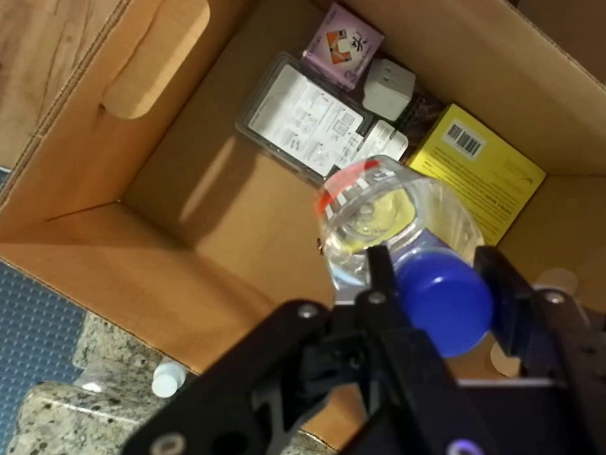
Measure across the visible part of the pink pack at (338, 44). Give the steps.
True span ≈ 6.1 cm
Opposite edges: (316, 31), (369, 62)
Apparent span = √((369 − 316)² + (62 − 31)²) = 61 px
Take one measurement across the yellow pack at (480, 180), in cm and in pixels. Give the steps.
True span ≈ 14.1 cm
Opposite edges: (425, 138), (520, 211)
Apparent span = √((520 − 425)² + (211 − 138)²) = 120 px
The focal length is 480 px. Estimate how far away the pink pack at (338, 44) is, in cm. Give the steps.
Depth = focal length × true span / apparent span = 480 × 6.1 / 61 = 48.0 cm
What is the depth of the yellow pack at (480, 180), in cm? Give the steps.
Depth = focal length × true span / apparent span = 480 × 14.1 / 120 = 56.4 cm
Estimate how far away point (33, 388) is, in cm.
45.6
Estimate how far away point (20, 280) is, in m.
1.331
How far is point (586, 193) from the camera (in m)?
0.463
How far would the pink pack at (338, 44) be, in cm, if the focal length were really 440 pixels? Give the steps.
Depth = focal length × true span / apparent span = 440 × 6.1 / 61 = 44.0 cm
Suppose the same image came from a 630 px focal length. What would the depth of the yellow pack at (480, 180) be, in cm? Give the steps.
Depth = focal length × true span / apparent span = 630 × 14.1 / 120 = 74.0 cm
